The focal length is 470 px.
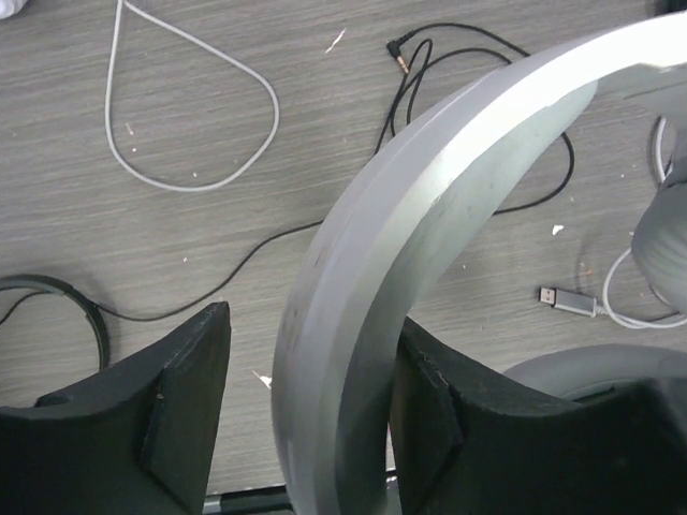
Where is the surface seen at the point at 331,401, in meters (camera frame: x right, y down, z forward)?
(-0.003, 0.028, 0.091)

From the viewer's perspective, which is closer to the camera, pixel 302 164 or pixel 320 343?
pixel 320 343

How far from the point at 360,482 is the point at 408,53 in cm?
35.6

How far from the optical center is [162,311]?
396 millimetres

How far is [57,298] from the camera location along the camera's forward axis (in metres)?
0.391

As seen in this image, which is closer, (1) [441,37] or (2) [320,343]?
(2) [320,343]

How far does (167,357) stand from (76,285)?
0.357m

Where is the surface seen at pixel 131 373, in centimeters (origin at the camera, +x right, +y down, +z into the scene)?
(-4.0, 2.2, 8.5)

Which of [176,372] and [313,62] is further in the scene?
[313,62]

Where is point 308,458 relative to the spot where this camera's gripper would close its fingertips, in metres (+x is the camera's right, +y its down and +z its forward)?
(0.006, 0.022, -0.055)

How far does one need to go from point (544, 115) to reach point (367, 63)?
12.66 inches

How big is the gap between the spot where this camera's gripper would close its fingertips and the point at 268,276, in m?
0.253

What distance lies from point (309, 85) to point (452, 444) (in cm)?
35.6

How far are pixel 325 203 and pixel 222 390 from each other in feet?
0.895

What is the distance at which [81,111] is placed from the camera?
0.376 metres

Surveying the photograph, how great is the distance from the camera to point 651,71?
92mm

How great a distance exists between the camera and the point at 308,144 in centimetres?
38.6

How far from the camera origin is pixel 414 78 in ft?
1.252

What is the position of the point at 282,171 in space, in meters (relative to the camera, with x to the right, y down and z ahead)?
(-0.051, -0.073, 0.388)

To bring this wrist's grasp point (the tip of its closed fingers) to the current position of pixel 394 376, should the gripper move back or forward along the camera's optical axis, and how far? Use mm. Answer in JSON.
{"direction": "back", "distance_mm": 34}

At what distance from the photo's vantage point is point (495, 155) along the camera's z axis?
0.290ft

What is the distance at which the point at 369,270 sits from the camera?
8.7 cm

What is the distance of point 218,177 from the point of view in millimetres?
386

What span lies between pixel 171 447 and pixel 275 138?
0.331m

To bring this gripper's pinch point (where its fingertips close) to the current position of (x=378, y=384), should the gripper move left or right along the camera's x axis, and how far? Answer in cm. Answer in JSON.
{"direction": "right", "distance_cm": 2.1}
